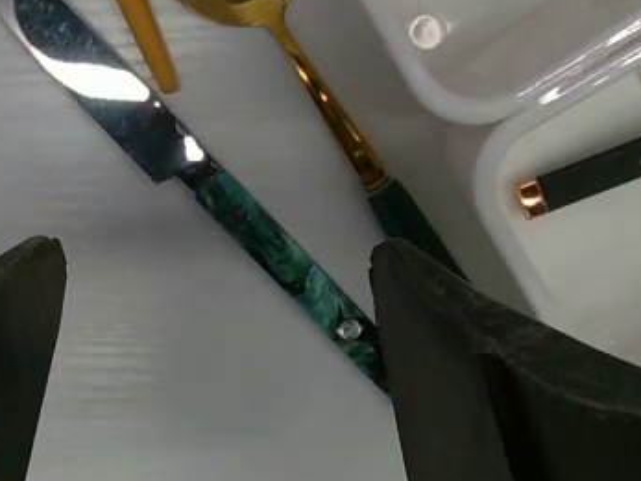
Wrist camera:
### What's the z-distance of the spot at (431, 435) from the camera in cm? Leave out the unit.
11.1

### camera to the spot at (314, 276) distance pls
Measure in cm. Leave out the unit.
20.8

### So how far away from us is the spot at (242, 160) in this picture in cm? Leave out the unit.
20.3

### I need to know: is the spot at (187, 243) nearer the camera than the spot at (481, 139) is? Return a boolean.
false

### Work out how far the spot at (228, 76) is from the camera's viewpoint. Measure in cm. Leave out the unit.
19.7

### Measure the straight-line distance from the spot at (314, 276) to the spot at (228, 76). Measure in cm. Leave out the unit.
6.1

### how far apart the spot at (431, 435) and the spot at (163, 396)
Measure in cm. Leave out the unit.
12.4

